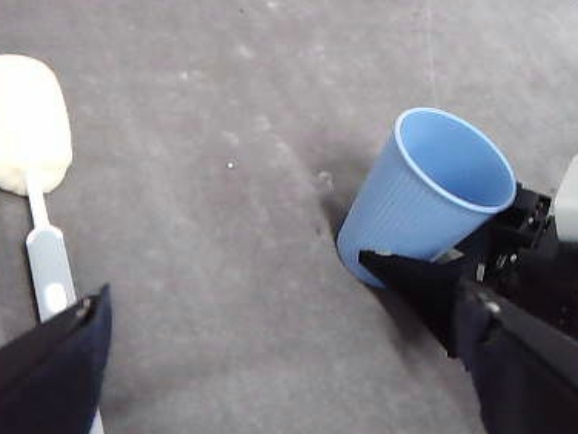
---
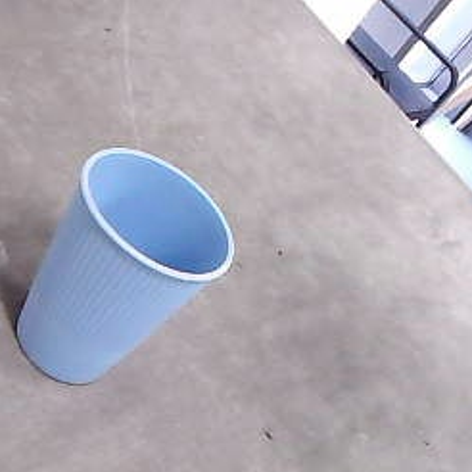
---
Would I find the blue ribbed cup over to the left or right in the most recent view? Left.
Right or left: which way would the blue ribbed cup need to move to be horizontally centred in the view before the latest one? Left.
